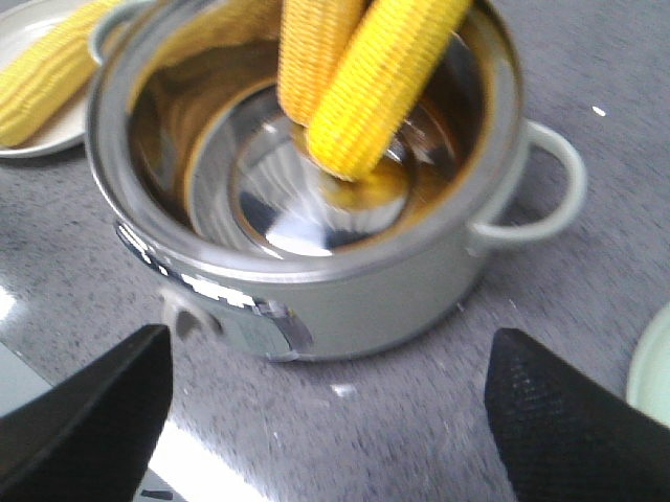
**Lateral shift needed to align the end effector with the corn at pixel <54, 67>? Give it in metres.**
0.239 metres left or so.

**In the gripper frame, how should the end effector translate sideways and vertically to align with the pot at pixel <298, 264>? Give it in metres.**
The in-plane displacement from the gripper axis to the pot at pixel <298, 264> amounts to 0.017 metres left and 0.025 metres down.

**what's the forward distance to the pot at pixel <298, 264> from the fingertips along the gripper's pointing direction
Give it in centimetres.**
Close to 11.3 centimetres.

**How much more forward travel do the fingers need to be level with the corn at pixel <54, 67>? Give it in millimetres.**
About 365 millimetres.

